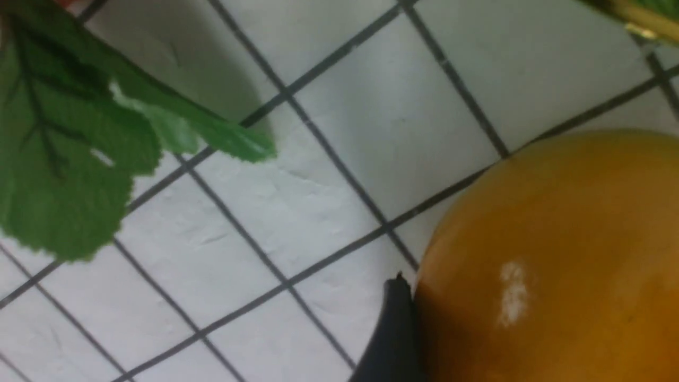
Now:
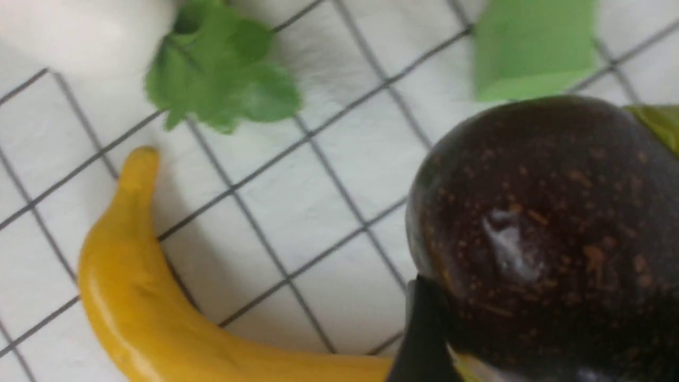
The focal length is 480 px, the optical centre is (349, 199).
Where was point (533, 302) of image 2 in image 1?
moved
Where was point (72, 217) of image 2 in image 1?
out of view
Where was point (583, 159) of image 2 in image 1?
moved
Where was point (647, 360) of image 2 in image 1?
on the gripper
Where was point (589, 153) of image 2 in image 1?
moved
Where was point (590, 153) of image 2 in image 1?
moved
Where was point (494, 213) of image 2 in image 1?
moved
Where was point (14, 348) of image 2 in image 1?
out of view
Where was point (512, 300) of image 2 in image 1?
moved
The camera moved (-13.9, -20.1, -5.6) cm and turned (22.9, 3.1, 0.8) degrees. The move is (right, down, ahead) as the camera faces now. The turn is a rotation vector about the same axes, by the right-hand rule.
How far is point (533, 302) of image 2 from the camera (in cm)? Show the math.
Match in image 1: it moved, so can't triangulate
Depth by eye: about 8.6 cm
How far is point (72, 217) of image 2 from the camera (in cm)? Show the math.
Match in image 1: out of view, so can't triangulate
Depth by eye: about 22.9 cm
